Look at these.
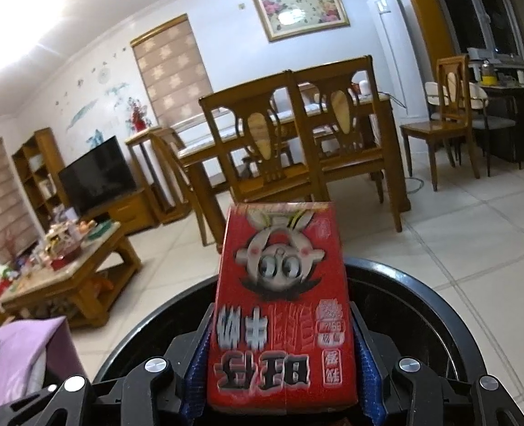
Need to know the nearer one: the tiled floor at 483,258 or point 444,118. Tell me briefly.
The tiled floor at 483,258.
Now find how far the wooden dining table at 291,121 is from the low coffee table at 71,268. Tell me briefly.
~1.67 m
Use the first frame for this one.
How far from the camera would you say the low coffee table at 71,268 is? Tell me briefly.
Looks like 1.59 m.
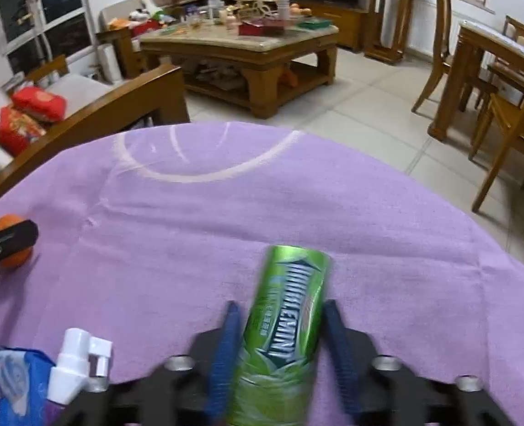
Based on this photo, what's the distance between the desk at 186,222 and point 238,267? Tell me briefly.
About 0.04 m.
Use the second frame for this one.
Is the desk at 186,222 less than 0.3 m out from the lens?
yes
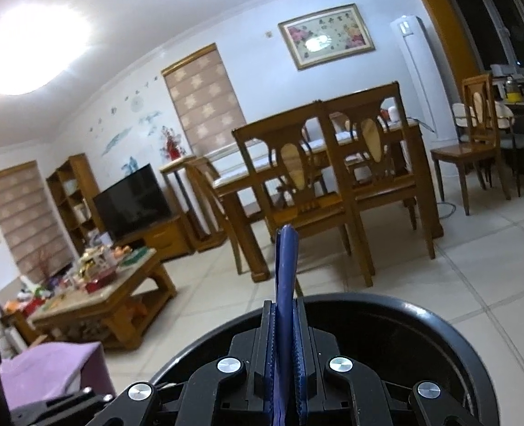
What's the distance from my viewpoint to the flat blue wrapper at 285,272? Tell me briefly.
0.13 m, roughly.
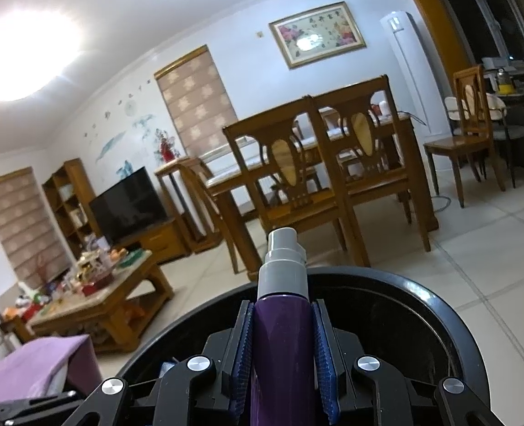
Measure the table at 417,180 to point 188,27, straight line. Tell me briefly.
Roughly 3.36 m.
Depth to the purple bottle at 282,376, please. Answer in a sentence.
I'd estimate 0.09 m.
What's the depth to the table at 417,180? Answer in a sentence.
That's 1.50 m.
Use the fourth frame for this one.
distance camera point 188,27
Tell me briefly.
Maybe 3.08 m.
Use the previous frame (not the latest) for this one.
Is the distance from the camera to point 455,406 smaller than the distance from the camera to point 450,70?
yes
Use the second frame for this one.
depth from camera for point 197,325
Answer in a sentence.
Point 197,325 sits about 0.12 m away.
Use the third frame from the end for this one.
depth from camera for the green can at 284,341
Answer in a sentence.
Its depth is about 0.10 m.
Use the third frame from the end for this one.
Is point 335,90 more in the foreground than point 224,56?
no
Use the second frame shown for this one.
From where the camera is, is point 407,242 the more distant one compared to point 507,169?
no
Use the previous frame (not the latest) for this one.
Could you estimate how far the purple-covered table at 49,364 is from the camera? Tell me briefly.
About 0.32 m from the camera.
